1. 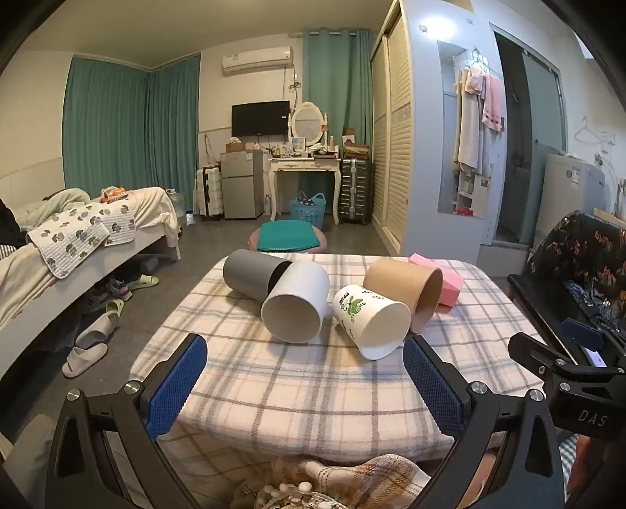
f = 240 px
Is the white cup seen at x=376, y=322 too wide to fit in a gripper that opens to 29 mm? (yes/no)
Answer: Yes.
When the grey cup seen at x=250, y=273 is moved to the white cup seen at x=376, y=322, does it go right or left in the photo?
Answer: Right.
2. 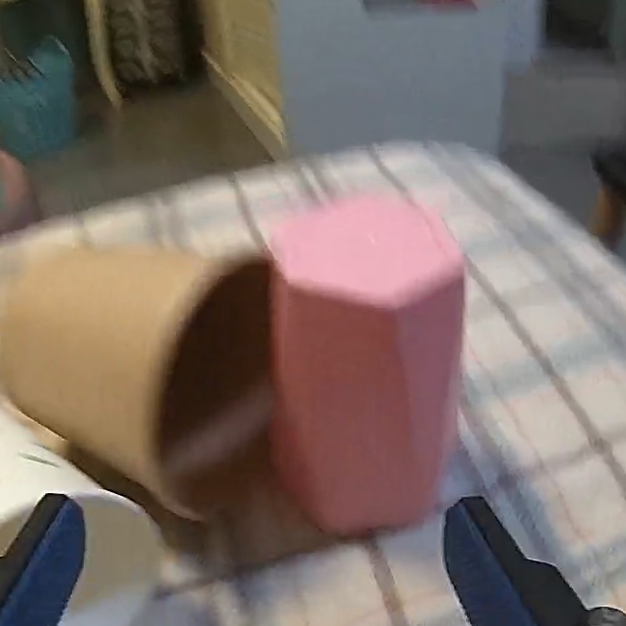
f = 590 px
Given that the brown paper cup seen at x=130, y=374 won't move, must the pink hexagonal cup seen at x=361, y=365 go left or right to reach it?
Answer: Left.
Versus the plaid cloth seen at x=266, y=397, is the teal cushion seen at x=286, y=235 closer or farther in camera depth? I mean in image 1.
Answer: Farther.
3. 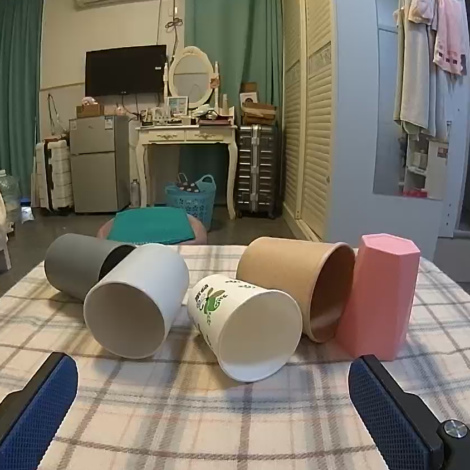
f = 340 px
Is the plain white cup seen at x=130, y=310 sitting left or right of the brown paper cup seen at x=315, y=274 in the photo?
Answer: Left.
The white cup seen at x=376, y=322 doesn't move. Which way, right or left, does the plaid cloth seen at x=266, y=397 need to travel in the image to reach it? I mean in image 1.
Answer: Right.
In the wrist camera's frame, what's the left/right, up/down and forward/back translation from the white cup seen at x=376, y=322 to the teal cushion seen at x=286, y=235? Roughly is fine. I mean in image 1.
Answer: Left by 132 mm / up by 158 mm / forward by 528 mm.
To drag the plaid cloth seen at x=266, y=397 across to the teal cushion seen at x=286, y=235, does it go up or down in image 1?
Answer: Up.
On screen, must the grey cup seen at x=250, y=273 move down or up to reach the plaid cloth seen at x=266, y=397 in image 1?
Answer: Down.
